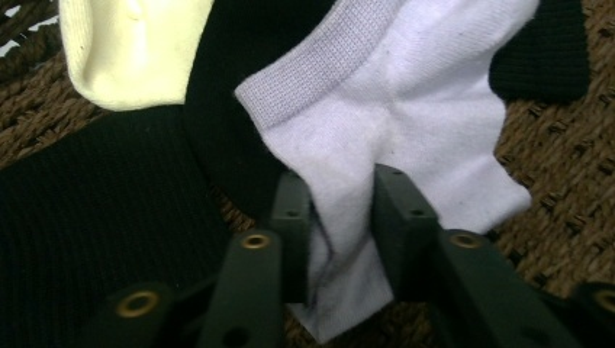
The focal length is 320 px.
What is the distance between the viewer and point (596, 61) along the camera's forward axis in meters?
0.13

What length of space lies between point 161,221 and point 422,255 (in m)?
0.09

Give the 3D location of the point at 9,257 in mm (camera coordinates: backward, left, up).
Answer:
(-106, 101, -28)

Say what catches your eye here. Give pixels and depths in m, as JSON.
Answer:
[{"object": "pale lilac ankle sock", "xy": [405, 123], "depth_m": 0.093}, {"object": "cream-yellow sock", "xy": [131, 50], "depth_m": 0.116}, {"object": "black ribbed sock", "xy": [93, 224], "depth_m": 0.108}]

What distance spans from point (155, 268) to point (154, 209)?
0.067ft

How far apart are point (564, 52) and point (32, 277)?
0.677ft

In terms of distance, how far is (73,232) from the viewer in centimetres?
10.7

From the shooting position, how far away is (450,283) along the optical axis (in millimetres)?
61

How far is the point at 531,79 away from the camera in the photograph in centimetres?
11.9

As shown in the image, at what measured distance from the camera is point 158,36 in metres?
0.12

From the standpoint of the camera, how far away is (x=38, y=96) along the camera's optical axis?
12.8 cm

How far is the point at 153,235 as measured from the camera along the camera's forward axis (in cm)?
10.9

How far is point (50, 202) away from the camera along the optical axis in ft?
0.35

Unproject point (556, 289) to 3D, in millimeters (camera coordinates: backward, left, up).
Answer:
(-109, -87, -40)

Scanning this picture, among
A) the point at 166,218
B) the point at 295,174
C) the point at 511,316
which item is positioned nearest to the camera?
the point at 511,316

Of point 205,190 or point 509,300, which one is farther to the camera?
point 205,190

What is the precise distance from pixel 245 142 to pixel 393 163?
1.96 inches

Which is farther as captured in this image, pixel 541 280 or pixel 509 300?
pixel 541 280
